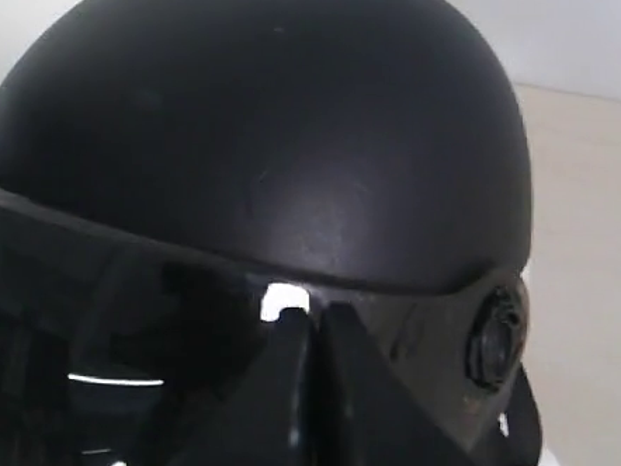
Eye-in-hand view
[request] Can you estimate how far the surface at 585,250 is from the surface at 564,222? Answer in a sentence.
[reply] The distance of the surface at 564,222 from the surface at 585,250 is about 3.6 cm.
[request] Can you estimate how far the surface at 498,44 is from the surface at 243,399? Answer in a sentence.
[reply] The distance of the surface at 243,399 from the surface at 498,44 is about 66.9 cm.
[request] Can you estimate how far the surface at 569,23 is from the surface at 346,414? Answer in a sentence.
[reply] The distance of the surface at 346,414 from the surface at 569,23 is about 61.8 cm.
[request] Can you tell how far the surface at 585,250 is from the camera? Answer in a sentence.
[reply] Measured from the camera, the surface at 585,250 is 57.7 cm away.
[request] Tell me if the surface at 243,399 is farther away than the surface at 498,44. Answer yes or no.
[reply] No.
